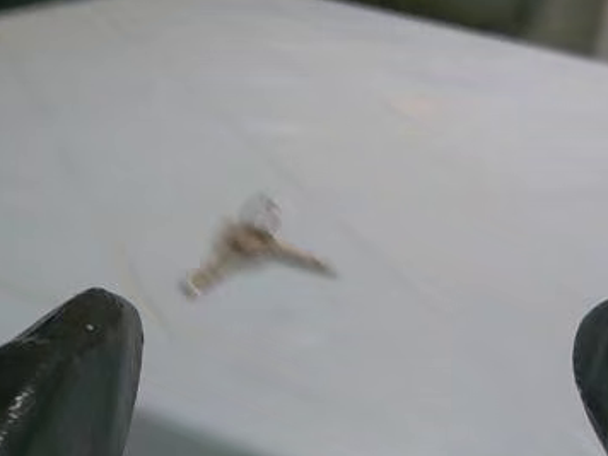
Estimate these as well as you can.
Prompt: Guess how far the keys seen at (250,248) is from the lens.
(A) 31.0 centimetres
(B) 104.7 centimetres
(C) 192.4 centimetres
(D) 57.0 centimetres
Response: (A)

Prompt: Estimate how far from the lens pixel (468,52) is.
(A) 80.7 centimetres
(B) 38.7 centimetres
Response: (A)

Prompt: Depth estimate for pixel (91,337), please.
(A) 8.4 centimetres
(B) 17.4 centimetres
Response: (A)

Prompt: Tell me how far it is between the keys seen at (250,248) and pixel (67,181).
(A) 11.4 centimetres
(B) 48.6 centimetres
(C) 23.5 centimetres
Response: (A)

Prompt: From this vantage point, how far off is pixel (250,9)?
(A) 39.7 centimetres
(B) 175.1 centimetres
(C) 367.6 centimetres
(D) 83.4 centimetres
Response: (D)

